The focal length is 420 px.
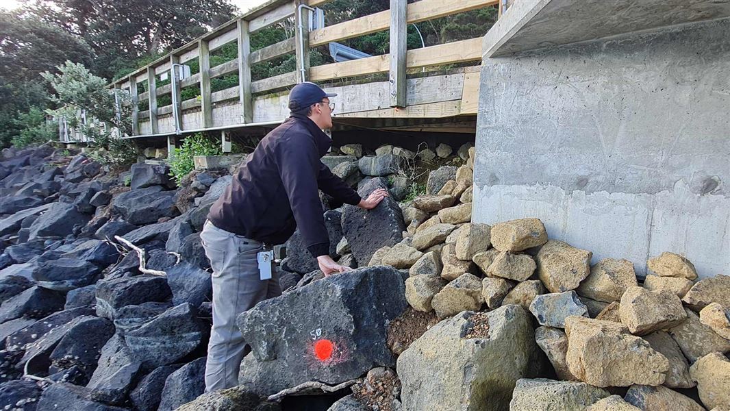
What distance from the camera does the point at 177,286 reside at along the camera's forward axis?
15.2 ft

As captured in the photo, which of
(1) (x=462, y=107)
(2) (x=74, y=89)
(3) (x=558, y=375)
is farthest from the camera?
(2) (x=74, y=89)

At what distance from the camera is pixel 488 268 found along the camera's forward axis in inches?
89.8

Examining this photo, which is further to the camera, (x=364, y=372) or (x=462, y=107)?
(x=462, y=107)

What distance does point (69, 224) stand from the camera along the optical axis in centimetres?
873

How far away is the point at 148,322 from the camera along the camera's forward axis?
373 cm

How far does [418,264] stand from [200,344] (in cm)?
223

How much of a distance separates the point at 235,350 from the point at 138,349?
1287 mm

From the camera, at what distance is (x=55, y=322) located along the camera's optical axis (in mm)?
4793

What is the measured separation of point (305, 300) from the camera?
2451mm

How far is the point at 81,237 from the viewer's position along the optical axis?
8070 millimetres

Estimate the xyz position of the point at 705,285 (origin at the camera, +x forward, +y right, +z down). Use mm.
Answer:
(1844, 1510, 354)

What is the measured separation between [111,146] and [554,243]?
12.2m

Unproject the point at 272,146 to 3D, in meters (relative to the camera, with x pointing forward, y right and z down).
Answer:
(2.65, -0.59, -0.38)

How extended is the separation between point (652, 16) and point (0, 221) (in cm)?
1325

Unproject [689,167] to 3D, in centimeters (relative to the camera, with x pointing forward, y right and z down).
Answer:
(205, 160, -19)

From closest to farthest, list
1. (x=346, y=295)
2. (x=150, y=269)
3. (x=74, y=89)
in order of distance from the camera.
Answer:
(x=346, y=295) → (x=150, y=269) → (x=74, y=89)

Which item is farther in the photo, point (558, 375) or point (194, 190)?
point (194, 190)

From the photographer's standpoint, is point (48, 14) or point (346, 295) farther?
point (48, 14)

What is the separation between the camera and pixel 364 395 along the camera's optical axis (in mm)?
2260

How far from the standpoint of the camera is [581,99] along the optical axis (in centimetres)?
234

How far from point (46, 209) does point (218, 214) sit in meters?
9.67

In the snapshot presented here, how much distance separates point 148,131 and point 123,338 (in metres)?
8.43
